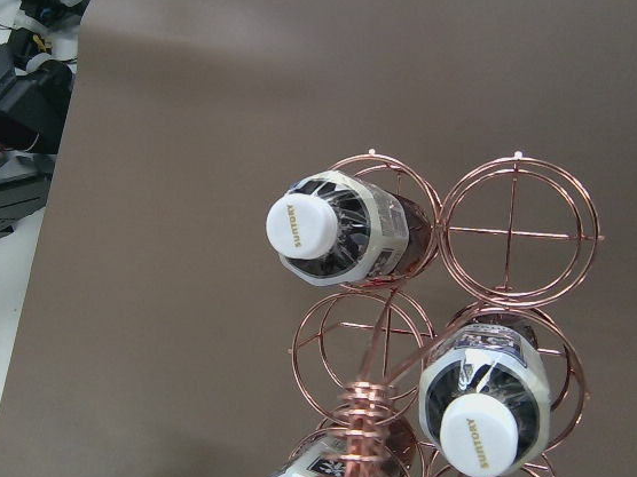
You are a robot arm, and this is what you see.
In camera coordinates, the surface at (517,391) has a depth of 26.3 centimetres.
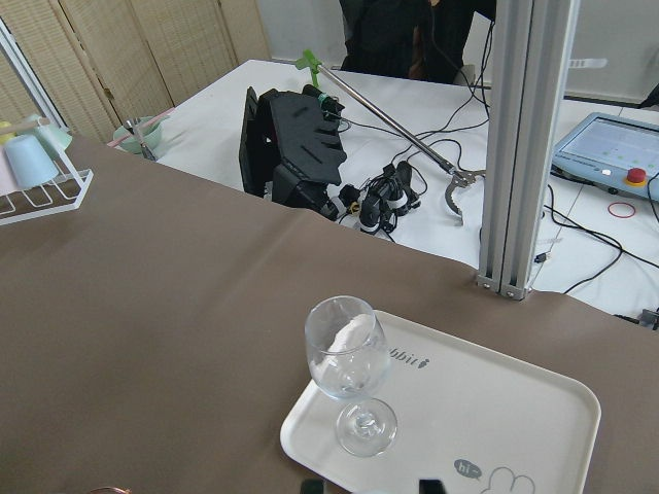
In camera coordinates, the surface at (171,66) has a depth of 209.8 centimetres.
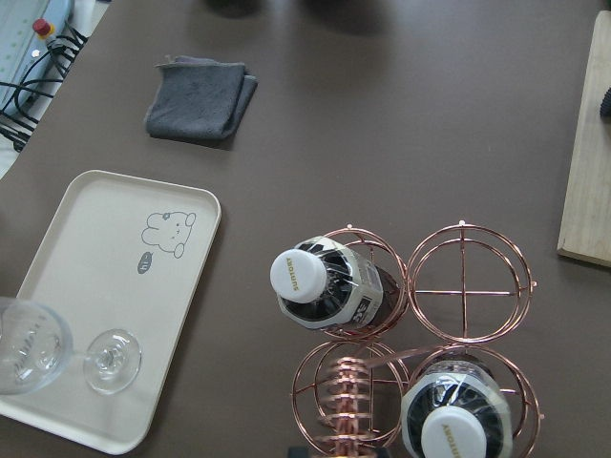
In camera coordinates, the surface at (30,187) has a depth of 60.4 centimetres.
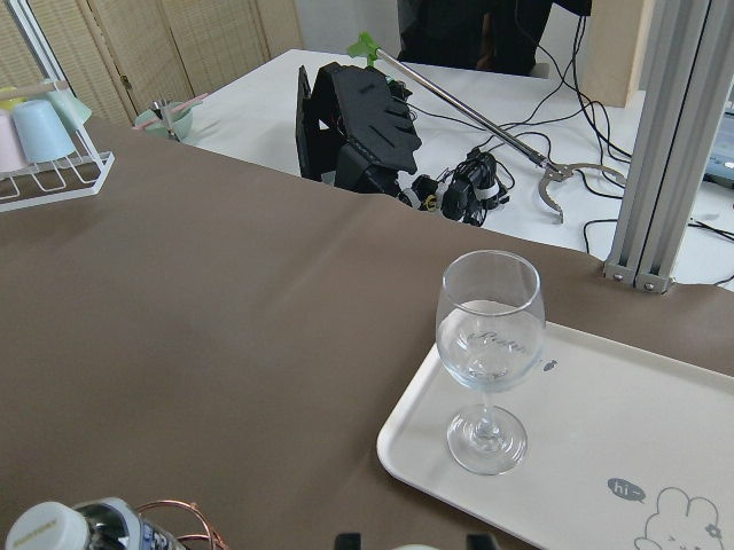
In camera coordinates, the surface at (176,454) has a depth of 51.1 centimetres.
